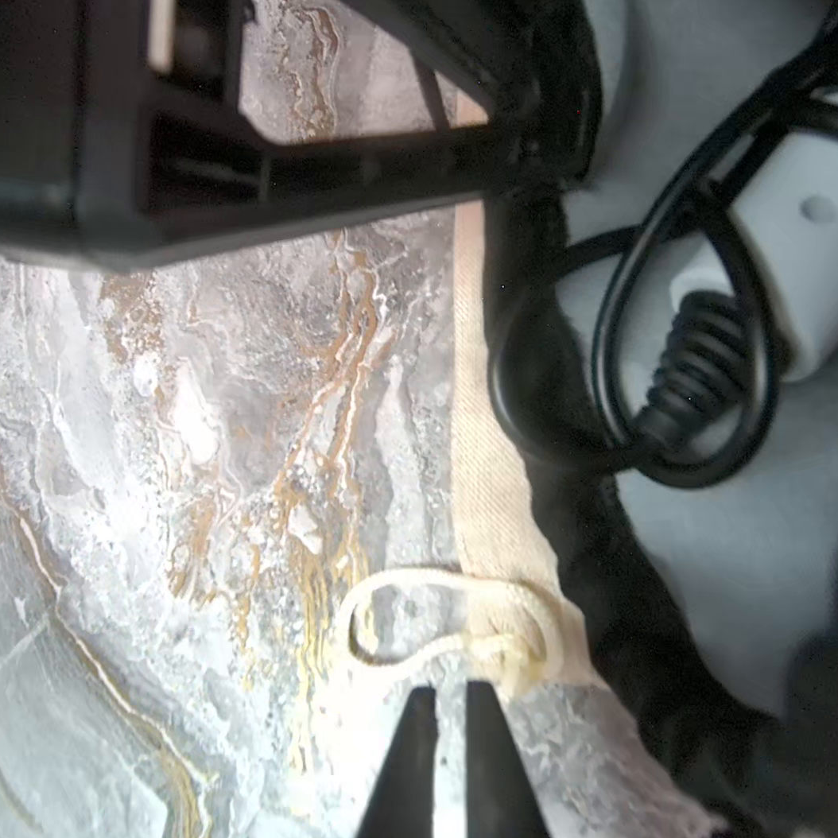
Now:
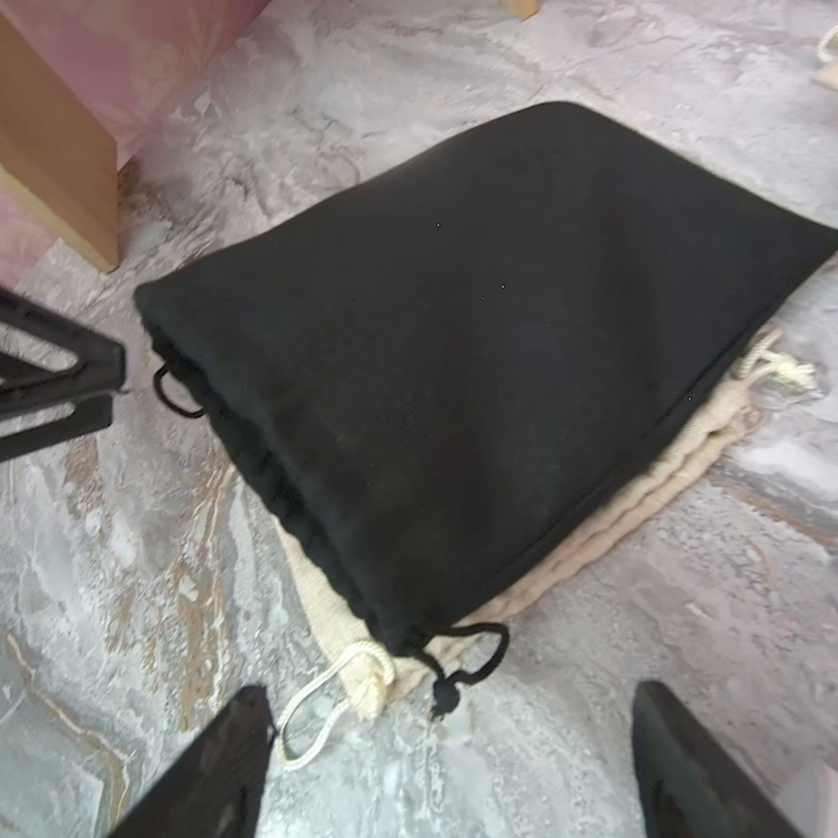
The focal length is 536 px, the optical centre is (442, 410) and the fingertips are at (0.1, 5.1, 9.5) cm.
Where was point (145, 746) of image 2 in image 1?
[233, 773]
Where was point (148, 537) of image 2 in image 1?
[235, 421]
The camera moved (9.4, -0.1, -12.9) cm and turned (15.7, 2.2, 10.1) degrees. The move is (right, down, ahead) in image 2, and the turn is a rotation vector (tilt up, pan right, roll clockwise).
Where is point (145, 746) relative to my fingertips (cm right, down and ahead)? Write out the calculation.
Match in image 1: (233, 773)
Lens distortion: small
Without the rotation = (233, 773) rotated by (-15.7, -2.2, -10.1) degrees = (246, 1103)
Parallax in y = 1103 - 746 = 357 px
Pixels from centre = 1103 - 410 = 693 px
Depth = (focal length * move down - pixels from centre * move ahead) / parallax = (536 * (-0.1) - 693 * (-12.9)) / 357 = (-53.6 - (-8939.7)) / 357 = 8886.1 / 357 = 24.9 cm
Right of the camera: about -13.9 cm
Down from the camera: about 14.6 cm
Offset = (right, down, depth) - fingertips = (-13.9, 14.6, 24.9) - (0.1, 5.1, 9.5) = (-14.0, 9.5, 15.4) cm
Between the fingers? no
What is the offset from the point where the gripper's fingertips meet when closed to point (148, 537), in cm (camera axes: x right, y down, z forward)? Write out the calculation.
Match in image 1: (235, 421)
Lens distortion: small, but non-square pixels can throw off triangulation
Depth by eye: about 30.4 cm
Right of the camera: about -16.7 cm
Down from the camera: about 6.7 cm
Offset = (right, down, depth) - fingertips = (-16.7, 6.7, 30.4) - (0.1, 5.1, 9.5) = (-16.8, 1.6, 20.9) cm
Between the fingers? no
